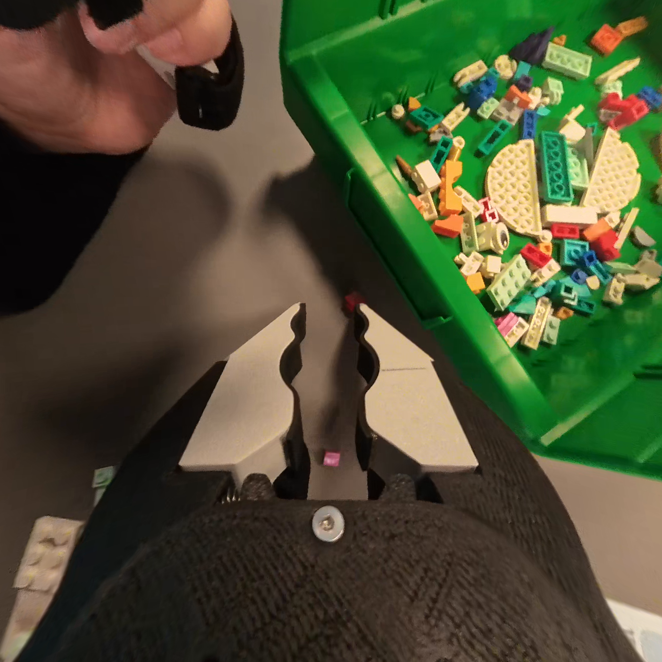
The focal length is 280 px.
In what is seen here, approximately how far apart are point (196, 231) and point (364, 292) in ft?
0.345

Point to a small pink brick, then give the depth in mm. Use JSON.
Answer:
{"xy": [331, 459], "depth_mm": 146}

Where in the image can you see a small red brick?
(354, 300)

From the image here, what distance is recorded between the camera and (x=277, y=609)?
0.041 meters

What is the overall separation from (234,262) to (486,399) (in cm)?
14.9

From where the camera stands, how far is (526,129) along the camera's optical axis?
180 millimetres

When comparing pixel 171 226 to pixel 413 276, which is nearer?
pixel 413 276

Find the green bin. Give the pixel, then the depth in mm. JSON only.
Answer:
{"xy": [358, 150], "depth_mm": 121}

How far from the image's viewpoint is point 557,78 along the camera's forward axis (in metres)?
0.194

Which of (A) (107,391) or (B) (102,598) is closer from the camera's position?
(B) (102,598)

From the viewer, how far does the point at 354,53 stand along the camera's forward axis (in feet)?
0.449

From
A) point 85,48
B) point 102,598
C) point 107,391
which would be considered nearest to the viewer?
point 102,598

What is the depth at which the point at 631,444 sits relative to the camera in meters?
0.088

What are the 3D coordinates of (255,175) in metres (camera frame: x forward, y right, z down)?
(0.171, -0.047, -0.096)

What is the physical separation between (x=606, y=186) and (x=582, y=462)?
18.7 centimetres

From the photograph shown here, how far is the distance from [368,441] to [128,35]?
14.0 cm

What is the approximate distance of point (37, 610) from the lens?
0.110 meters

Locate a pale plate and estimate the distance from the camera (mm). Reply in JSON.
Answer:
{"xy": [43, 551], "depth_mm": 110}

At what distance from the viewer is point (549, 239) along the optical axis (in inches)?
6.76

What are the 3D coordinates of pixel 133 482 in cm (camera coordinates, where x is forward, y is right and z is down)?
(6.0, -4.3, 3.3)

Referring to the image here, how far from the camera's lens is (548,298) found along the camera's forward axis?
167 mm
